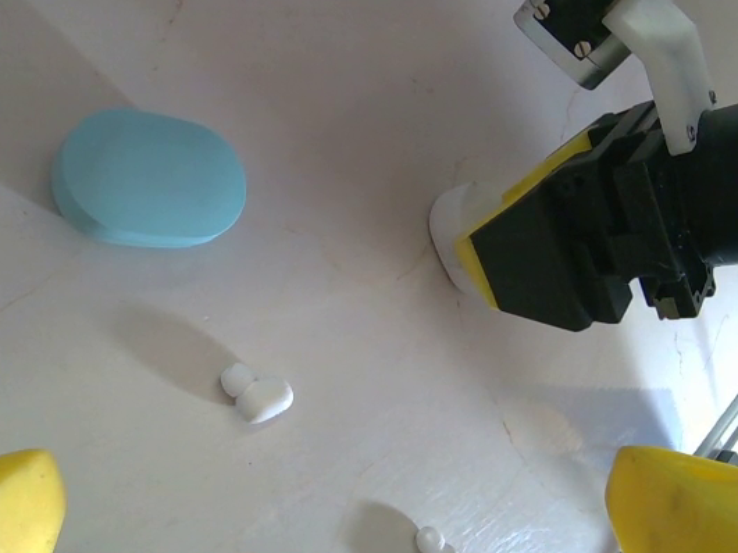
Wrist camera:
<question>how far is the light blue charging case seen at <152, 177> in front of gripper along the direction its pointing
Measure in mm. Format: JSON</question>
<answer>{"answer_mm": 93}</answer>
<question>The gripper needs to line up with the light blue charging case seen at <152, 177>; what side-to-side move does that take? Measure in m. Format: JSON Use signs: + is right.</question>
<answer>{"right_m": -0.055}</answer>
